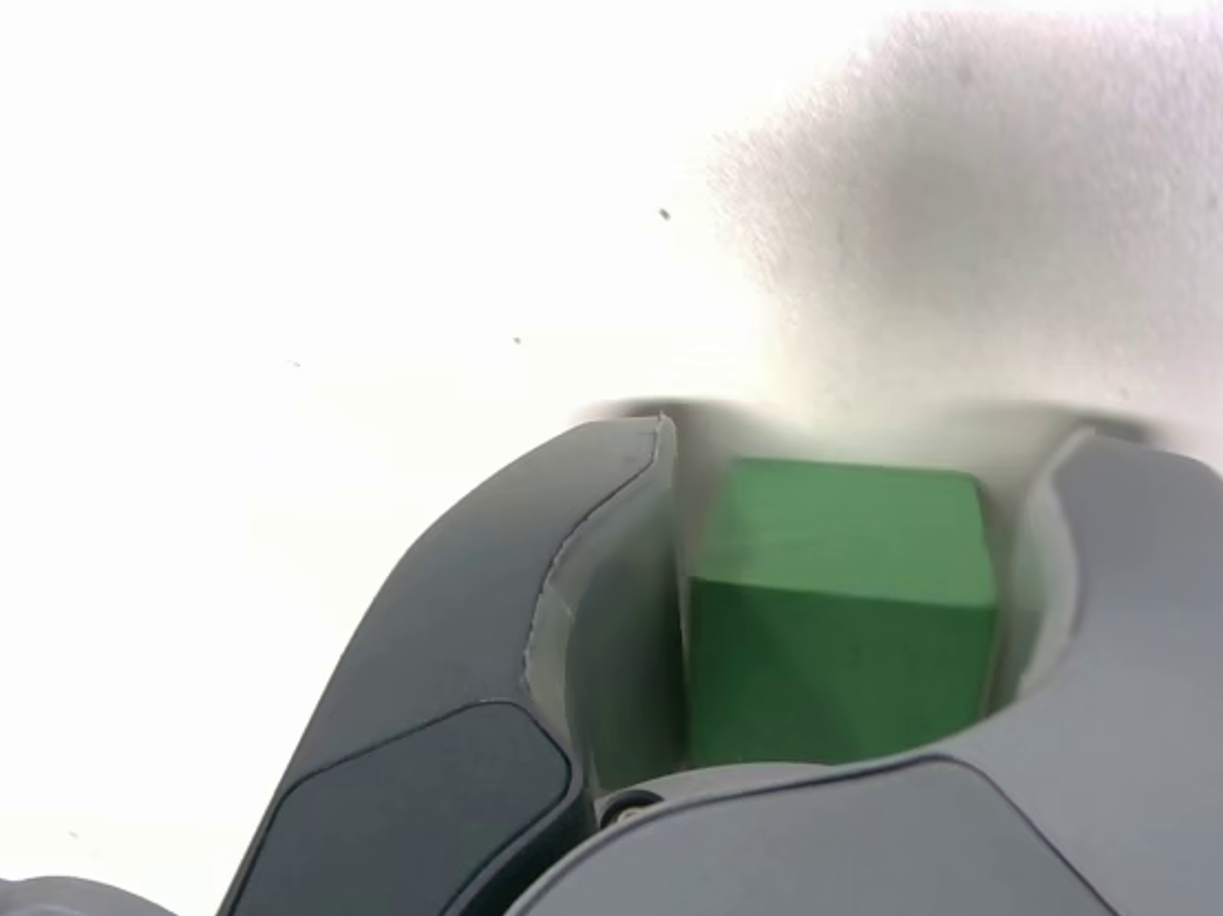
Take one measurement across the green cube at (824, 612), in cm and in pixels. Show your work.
Physical span ~ 3.8 cm
Edge pixels: (689, 612), (994, 612)
Span in the image = 994 - 689 = 305 px
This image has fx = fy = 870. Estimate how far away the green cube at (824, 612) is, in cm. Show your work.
Distance from the camera = focal length * physical span / span in the image = 870 * 3.8 / 305 = 10.8 cm
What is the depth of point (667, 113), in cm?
12.4
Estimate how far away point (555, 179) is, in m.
0.132
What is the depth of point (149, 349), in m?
0.163
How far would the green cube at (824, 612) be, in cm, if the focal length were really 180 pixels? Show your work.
Distance from the camera = focal length * physical span / span in the image = 180 * 3.8 / 305 = 2.2 cm
